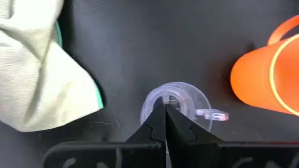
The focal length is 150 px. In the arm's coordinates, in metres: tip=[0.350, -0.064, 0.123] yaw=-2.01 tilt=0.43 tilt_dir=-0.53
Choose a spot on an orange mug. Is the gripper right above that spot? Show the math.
Orange mug: pixel (268, 79)
Going straight down, the gripper lands at: (154, 104)
Error right in the image ≈ 0.112 m
Error up in the image ≈ 0.027 m
Image right, in the arm's axes = (cos(yaw), sin(yaw)) = (cos(-2.01), sin(-2.01)) = (-0.425, -0.905)
Image up, in the arm's axes = (-sin(yaw), cos(yaw)) = (0.905, -0.425)
Move = error right × image right + error up × image up = 0.112 × (-0.425, -0.905) + 0.027 × (0.905, -0.425) = (-0.023, -0.113) m
New position = tip + move = (0.350, -0.064) + (-0.023, -0.113) = (0.327, -0.177) m
Length of the move = √((-0.023)² + (-0.113)²) = 0.115 m
Lined up (within 0.02 m)? 0.115 ≥ 0.02, so no
